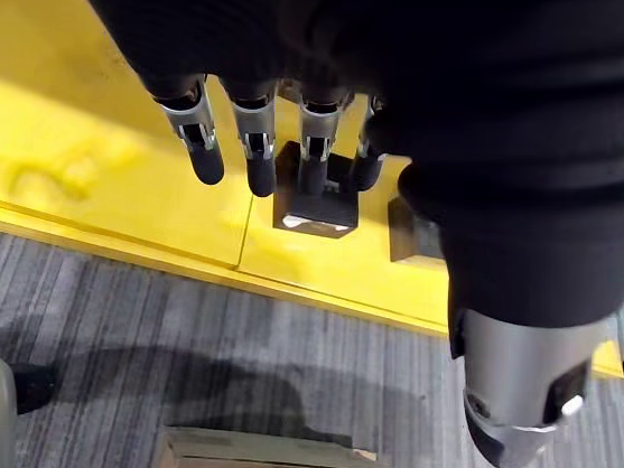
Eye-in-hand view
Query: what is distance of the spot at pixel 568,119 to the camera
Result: 4.3 centimetres.
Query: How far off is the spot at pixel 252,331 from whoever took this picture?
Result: 58.6 centimetres.
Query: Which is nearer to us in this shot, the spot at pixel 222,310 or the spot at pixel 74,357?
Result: The spot at pixel 74,357.
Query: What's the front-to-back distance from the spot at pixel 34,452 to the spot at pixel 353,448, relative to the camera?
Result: 16.5 centimetres.
